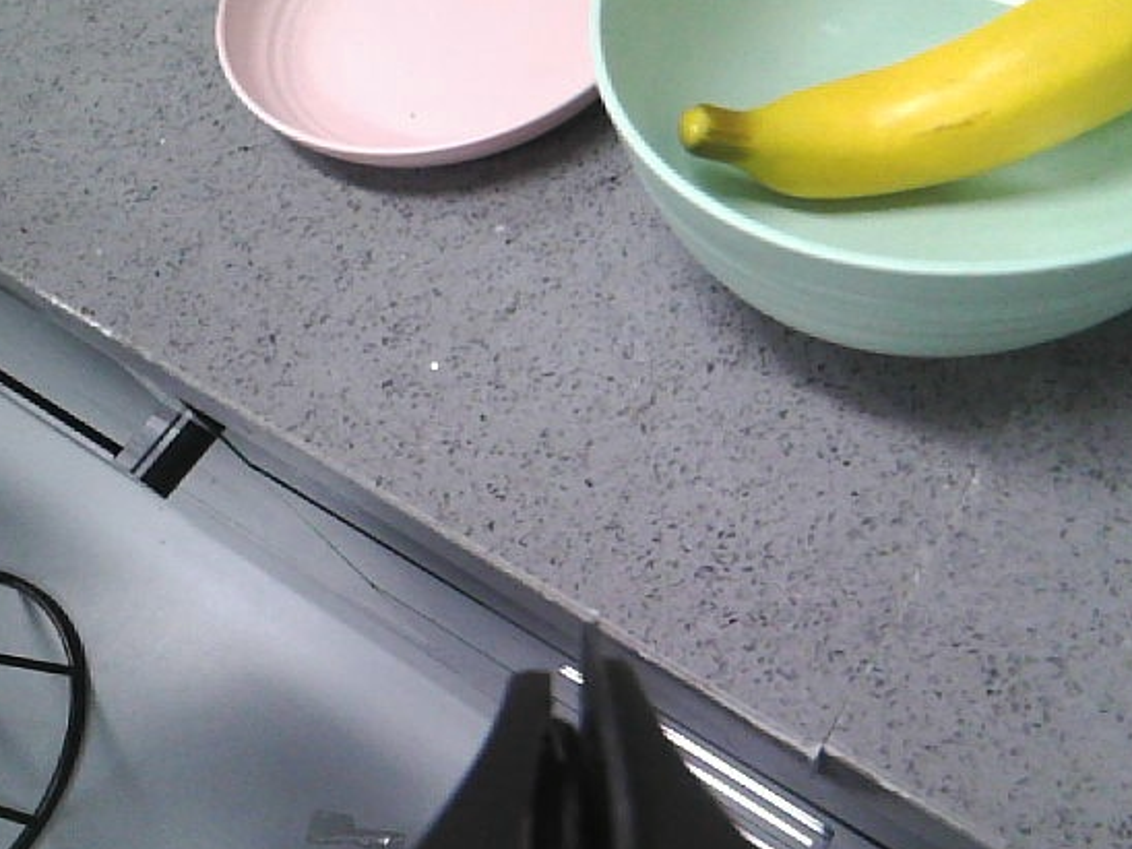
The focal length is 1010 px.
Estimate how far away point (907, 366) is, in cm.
32.2
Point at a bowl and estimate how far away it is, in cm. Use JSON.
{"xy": [967, 279], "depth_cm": 22.5}
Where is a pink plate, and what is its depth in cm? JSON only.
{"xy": [376, 79], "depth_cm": 42.5}
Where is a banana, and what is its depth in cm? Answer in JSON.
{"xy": [1054, 67], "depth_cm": 28.4}
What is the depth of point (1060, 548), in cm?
28.9
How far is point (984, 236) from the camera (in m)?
0.328
